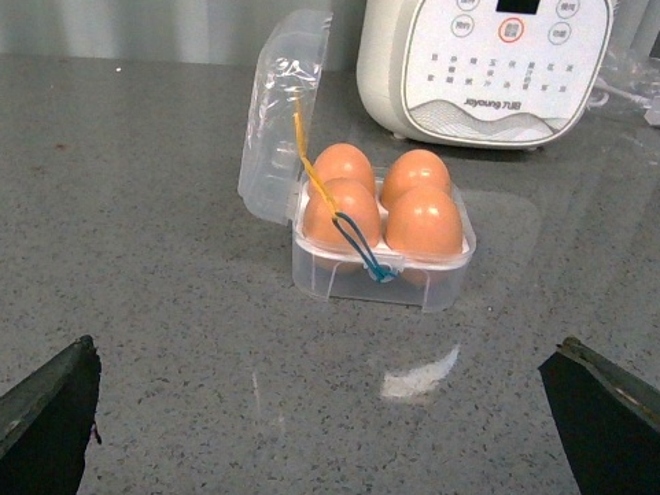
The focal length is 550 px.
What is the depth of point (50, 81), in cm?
64.1
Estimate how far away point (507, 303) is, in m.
0.317
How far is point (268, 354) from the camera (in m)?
0.273
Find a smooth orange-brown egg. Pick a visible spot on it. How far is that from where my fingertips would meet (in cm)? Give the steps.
Where the fingertips would meet: at (320, 357), depth ≈ 10.2 cm
Smooth orange-brown egg: at (417, 166), depth ≈ 32.9 cm
Ahead = object depth - fingertip depth = 32.9 - 10.2 = 22.7 cm
Right of the fingertips ≈ 7.8 cm
Down from the fingertips ≈ -6.7 cm
Distance = sqrt(ahead^2 + right^2 + down^2) = sqrt(22.7^2 + 7.8^2 + (-6.7)^2) = 24.9 cm
